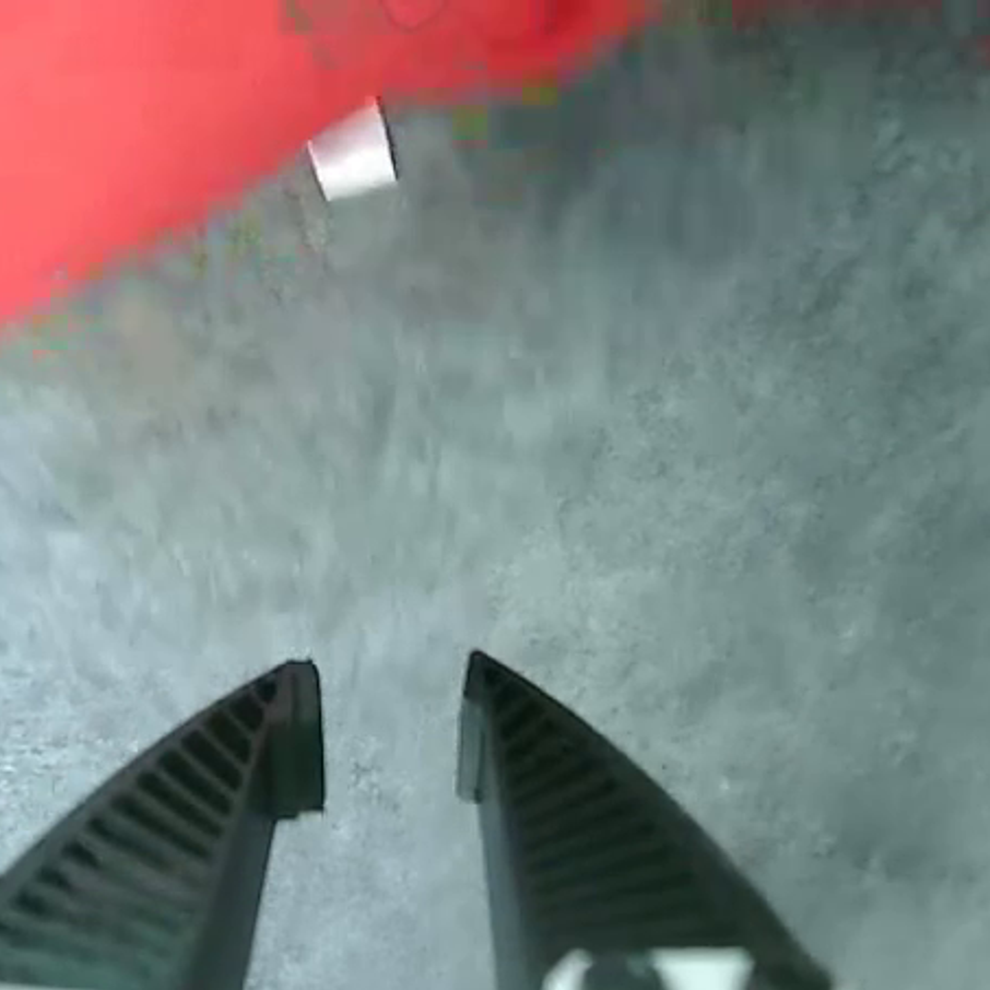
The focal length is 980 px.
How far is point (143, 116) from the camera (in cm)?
13.4
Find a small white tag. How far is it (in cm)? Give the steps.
Location: (350, 158)
Endpoints: (313, 166), (388, 141)
Apparent size = sqrt((388 - 313)**2 + (166 - 141)**2) = 79 px
Real size ~ 1.5 cm
Depth = focal length * real size / apparent size = 980 * 1.5 / 79 = 18.6 cm
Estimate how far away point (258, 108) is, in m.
0.14
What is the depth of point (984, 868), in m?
0.25
